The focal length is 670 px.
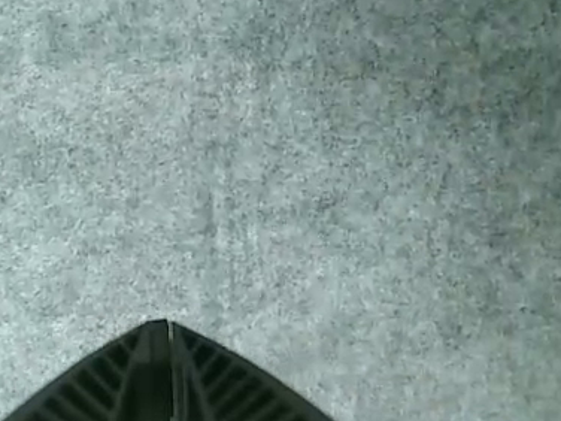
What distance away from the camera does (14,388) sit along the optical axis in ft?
0.835

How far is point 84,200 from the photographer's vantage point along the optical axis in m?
0.244

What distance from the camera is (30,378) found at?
0.833 feet

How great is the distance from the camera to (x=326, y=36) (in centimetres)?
23.5

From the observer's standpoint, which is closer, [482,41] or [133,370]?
[133,370]

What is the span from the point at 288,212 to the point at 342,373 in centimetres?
6.3

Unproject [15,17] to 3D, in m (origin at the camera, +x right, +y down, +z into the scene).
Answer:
(-0.095, -0.070, 0.236)

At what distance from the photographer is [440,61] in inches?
9.29

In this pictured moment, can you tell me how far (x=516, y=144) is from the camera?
239 millimetres

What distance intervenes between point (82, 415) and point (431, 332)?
0.558ft

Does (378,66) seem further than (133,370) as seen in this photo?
Yes

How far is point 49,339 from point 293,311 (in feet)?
0.309

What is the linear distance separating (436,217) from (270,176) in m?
0.059

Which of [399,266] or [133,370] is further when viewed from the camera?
[399,266]

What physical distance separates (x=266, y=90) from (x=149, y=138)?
4.5 centimetres

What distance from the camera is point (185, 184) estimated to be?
9.54 inches

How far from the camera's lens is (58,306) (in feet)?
0.819

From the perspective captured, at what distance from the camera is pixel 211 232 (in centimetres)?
24.5

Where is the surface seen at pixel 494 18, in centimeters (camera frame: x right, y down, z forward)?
(7.0, -6.3, 23.4)

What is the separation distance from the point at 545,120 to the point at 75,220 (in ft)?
0.550

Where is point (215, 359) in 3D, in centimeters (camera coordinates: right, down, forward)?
(-1.2, 2.7, 11.9)
